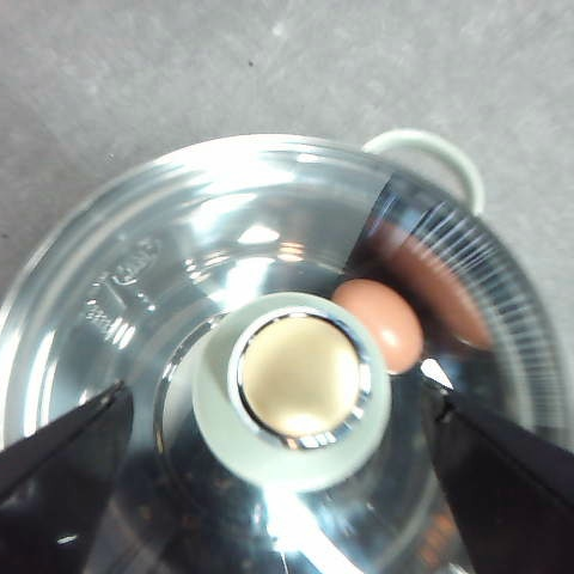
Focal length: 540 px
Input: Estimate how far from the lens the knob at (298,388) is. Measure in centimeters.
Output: The camera is 17.3cm from the knob at (298,388).
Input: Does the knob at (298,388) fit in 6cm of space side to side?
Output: yes
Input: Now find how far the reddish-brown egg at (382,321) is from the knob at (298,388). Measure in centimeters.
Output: It's about 12.7cm.
